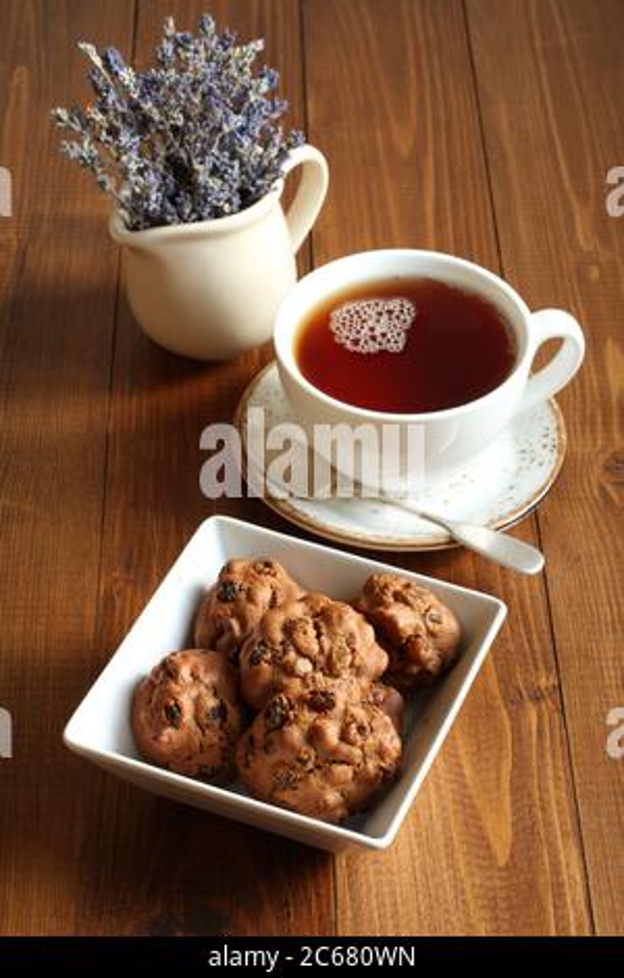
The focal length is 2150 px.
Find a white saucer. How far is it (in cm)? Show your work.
Location: (456, 500)
Edges: (244, 450), (556, 475)
Apparent span = sqrt((556 - 244)^2 + (475 - 450)^2) = 313 px
Actual span: about 14.1 cm
Depth = focal length * actual span / apparent span = 2150 * 14.1 / 313 = 96.9 cm
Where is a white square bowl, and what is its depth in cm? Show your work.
Location: (173, 633)
Edges: (94, 683), (473, 679)
Apparent span = sqrt((473 - 94)^2 + (683 - 679)^2) = 379 px
Actual span: about 15.5 cm
Depth = focal length * actual span / apparent span = 2150 * 15.5 / 379 = 87.9 cm
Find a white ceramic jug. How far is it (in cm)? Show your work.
Location: (221, 269)
Edges: (144, 327), (327, 184)
Apparent span = sqrt((327 - 144)^2 + (327 - 184)^2) = 232 px
Actual span: about 10.9 cm
Depth = focal length * actual span / apparent span = 2150 * 10.9 / 232 = 101.0 cm
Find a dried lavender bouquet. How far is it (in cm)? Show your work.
Location: (182, 127)
Edges: (61, 146), (286, 109)
Apparent span = sqrt((286 - 61)^2 + (146 - 109)^2) = 228 px
Actual span: about 10.2 cm
Depth = focal length * actual span / apparent span = 2150 * 10.2 / 228 = 96.2 cm
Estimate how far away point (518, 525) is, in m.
0.971
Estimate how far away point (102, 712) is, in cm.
86.0
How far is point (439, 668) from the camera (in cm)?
88.2
